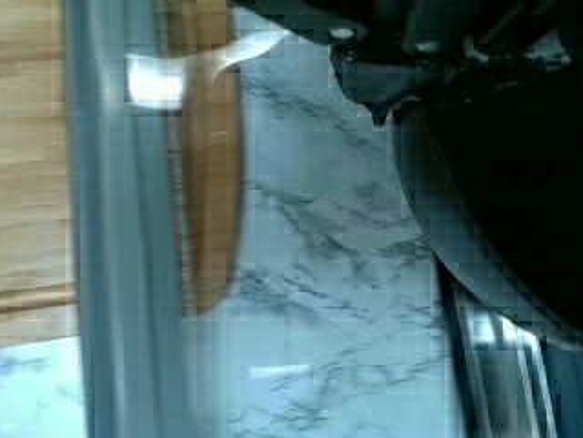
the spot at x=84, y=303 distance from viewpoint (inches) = 10
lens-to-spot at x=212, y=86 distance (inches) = 11
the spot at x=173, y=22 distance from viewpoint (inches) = 12
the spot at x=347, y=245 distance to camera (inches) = 12
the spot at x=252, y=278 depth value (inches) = 11
